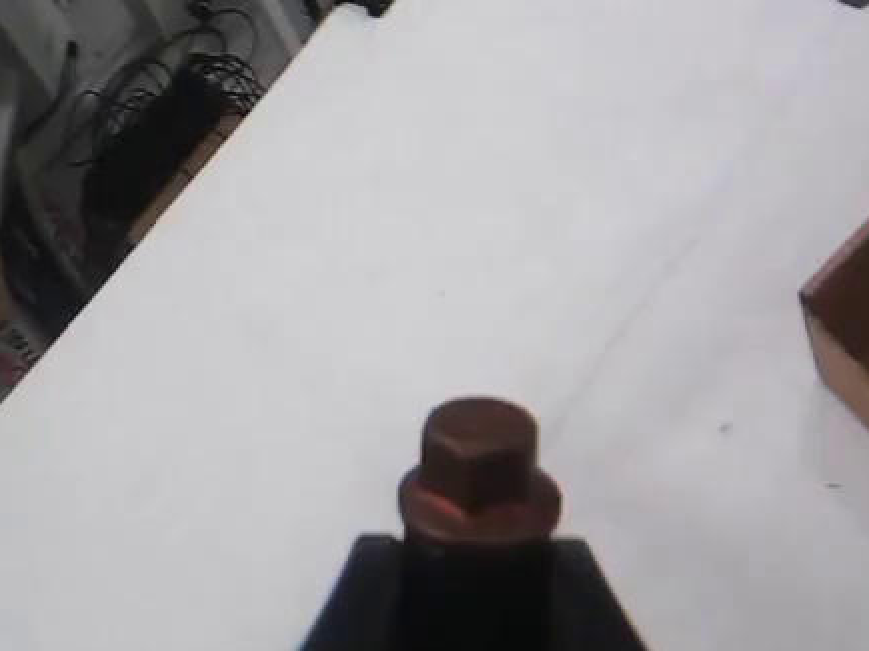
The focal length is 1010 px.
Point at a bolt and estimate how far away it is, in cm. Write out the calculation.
Location: (479, 487)
Edge pixels: (480, 399), (480, 541)
Span in the image = 541 - 399 = 142 px
Actual span ~ 1.5 cm
Distance = focal length * actual span / span in the image = 1010 * 1.5 / 142 = 10.7 cm
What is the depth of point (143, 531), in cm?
47.5
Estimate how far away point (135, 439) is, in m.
0.512
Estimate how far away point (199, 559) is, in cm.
45.3
